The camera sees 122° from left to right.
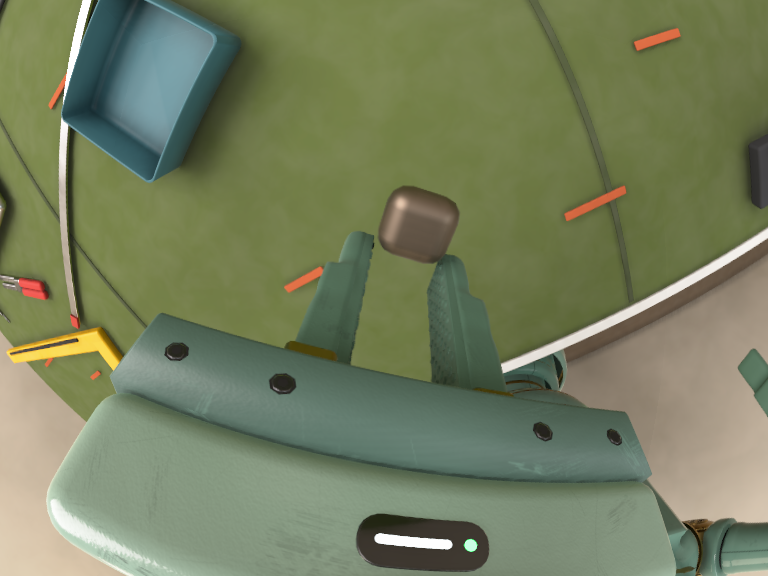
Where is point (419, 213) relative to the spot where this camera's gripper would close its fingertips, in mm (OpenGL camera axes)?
(5, 15, 29)

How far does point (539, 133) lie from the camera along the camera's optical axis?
30.2 cm

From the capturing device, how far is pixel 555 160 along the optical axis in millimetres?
315

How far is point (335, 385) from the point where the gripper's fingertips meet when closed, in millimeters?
96

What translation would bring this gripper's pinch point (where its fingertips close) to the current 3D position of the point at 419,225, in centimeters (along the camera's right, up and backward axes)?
(0.5, 1.2, 2.7)

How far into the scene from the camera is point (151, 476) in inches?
1.46

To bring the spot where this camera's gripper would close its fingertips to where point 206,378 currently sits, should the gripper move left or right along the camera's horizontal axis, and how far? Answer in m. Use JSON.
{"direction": "left", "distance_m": 0.038}

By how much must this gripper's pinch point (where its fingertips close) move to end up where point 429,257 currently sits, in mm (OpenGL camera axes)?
(9, 1, 20)

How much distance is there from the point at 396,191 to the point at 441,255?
2.9cm

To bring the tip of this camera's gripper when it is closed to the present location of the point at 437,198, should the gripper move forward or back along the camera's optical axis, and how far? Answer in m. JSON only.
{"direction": "back", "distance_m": 0.028}

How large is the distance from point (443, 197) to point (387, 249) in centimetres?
2.8

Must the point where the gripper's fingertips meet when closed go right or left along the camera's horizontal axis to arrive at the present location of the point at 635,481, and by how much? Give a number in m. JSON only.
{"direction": "right", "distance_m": 0.047}

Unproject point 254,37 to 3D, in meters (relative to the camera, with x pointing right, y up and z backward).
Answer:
(-0.121, 0.234, -0.265)

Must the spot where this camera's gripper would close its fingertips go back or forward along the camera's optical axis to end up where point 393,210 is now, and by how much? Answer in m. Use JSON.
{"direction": "back", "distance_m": 0.027}

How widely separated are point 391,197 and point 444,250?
2.8 cm

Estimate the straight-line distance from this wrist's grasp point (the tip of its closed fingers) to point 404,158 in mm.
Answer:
209

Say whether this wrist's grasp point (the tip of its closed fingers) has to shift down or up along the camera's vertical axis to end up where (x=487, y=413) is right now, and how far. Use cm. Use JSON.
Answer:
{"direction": "down", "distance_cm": 3.4}

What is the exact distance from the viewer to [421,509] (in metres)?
0.04

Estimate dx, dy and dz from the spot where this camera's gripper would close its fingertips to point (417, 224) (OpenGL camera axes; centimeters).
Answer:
(0.4, 1.2, 2.7)

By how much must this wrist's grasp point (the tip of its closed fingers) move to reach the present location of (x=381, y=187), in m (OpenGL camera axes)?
(-0.010, 0.089, -0.193)
